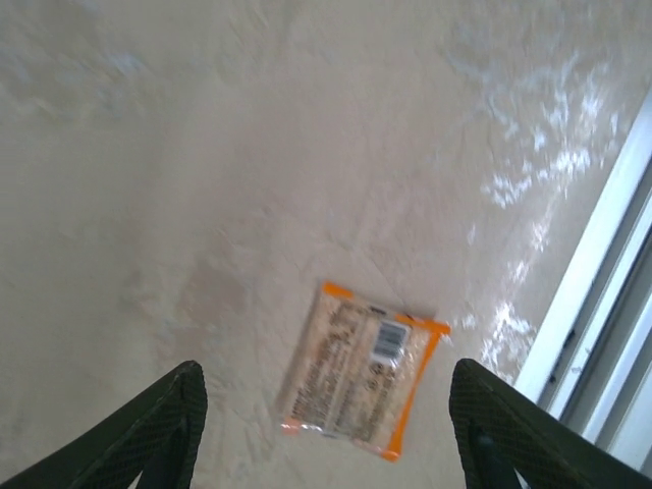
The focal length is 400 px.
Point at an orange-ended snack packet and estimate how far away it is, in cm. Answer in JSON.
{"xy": [363, 354], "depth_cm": 23.5}
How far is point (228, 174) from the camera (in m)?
0.251
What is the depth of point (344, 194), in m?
0.244
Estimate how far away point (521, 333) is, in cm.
23.9
